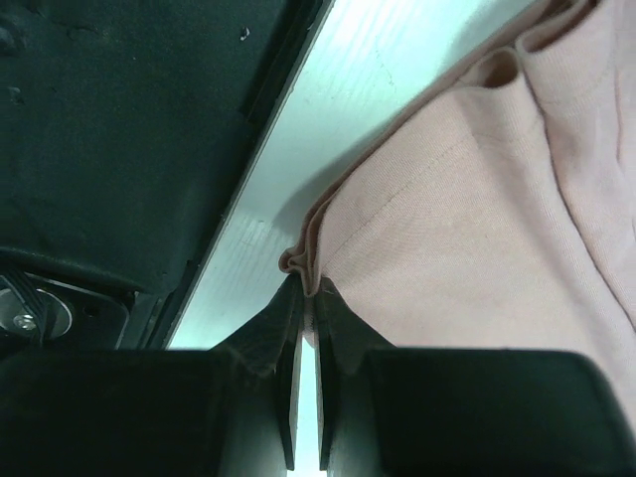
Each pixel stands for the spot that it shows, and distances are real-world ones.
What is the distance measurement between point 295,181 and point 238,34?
0.053 m

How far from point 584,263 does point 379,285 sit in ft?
0.307

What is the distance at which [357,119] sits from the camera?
13.9 centimetres

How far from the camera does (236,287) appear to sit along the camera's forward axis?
0.572 feet

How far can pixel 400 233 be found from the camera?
160 mm

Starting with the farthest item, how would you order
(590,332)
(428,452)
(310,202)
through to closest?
1. (590,332)
2. (310,202)
3. (428,452)

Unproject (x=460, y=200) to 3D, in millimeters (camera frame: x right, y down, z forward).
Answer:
(58, -15, 157)

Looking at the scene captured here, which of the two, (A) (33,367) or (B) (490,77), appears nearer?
(A) (33,367)

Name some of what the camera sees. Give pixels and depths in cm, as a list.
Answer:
- bunched hem [303,260]: 14.8 cm

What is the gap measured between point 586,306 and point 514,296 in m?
0.039

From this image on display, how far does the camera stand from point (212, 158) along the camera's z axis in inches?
5.54

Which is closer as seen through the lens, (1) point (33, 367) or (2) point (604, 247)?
(1) point (33, 367)

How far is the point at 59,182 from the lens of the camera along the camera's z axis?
0.456ft

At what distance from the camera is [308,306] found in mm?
137

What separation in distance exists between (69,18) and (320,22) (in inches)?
2.91

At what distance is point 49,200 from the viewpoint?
142 millimetres

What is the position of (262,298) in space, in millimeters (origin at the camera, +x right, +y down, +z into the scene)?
(-24, 28, 180)

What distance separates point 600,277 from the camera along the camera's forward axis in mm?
181
